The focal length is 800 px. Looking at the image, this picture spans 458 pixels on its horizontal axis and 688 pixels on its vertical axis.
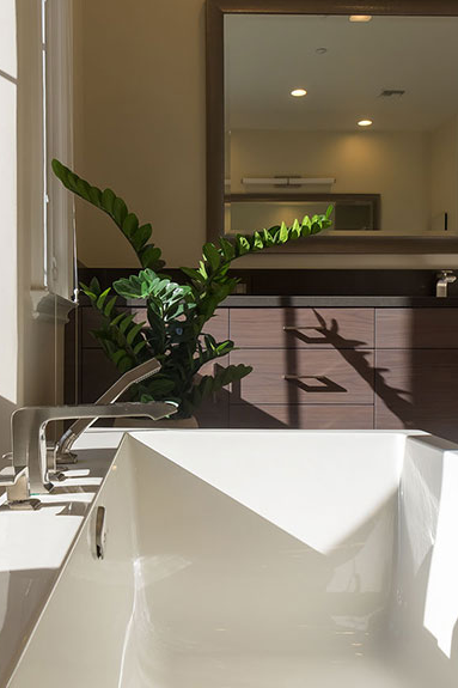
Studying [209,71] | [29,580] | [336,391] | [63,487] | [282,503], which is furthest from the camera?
[209,71]

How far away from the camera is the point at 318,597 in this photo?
1401 mm

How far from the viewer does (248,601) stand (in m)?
1.40

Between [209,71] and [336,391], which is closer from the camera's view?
[336,391]

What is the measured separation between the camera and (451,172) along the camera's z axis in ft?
10.3

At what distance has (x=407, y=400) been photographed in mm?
2639

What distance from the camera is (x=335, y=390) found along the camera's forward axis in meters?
2.64

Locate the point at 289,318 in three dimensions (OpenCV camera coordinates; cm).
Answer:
(20, -8, 265)

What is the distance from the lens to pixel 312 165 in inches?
123

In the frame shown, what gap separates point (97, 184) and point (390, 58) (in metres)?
1.25

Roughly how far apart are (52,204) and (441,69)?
5.69 ft

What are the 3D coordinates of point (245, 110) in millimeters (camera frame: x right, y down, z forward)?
(65, -900, 3138)

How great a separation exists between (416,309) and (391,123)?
888 millimetres

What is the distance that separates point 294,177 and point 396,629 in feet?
6.95

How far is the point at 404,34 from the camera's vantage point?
3.16 metres

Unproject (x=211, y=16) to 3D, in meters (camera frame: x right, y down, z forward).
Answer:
(-0.07, -1.25, 3.11)

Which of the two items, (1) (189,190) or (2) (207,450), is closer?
(2) (207,450)

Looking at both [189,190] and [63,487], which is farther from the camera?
[189,190]

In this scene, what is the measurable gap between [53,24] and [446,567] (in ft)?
6.32

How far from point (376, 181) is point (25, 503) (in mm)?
2524

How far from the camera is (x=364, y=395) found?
2.64 meters

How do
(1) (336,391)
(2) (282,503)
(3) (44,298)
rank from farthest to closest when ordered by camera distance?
1. (1) (336,391)
2. (3) (44,298)
3. (2) (282,503)

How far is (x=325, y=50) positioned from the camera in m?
3.15
